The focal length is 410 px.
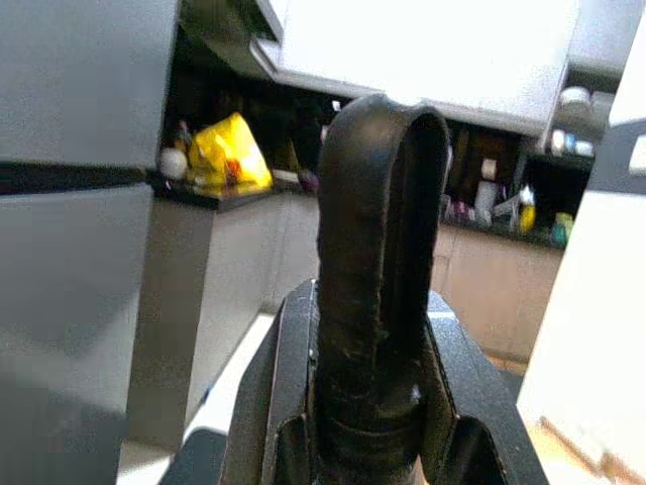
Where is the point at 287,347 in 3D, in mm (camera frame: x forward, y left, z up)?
(76, 7, -20)

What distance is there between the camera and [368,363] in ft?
0.224

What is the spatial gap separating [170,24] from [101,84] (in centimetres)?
19.4

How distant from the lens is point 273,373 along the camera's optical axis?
0.236 ft

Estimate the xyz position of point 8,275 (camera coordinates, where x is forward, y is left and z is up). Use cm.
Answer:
(44.0, 33.9, -4.1)

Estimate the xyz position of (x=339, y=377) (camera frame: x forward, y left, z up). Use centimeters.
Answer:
(7.0, -0.3, -2.4)

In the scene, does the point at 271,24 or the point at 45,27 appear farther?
the point at 271,24

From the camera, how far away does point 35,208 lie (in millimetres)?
456

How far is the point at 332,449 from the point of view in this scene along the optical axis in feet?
0.240

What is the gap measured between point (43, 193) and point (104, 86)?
16.7 cm

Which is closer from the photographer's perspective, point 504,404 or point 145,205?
point 504,404

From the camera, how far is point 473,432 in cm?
6.3

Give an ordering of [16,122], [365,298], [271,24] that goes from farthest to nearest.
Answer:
[271,24] > [16,122] > [365,298]

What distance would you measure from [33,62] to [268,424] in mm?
504

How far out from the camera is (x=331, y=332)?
68 millimetres

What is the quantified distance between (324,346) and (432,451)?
2.6cm

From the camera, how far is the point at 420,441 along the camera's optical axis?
0.241ft

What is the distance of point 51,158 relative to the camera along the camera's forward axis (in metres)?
0.468

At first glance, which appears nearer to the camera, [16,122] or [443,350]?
[443,350]

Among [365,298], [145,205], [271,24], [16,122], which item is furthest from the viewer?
[271,24]

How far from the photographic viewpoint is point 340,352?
0.068 m

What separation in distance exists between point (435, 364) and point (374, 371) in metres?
0.011

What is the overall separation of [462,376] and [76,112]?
0.564m
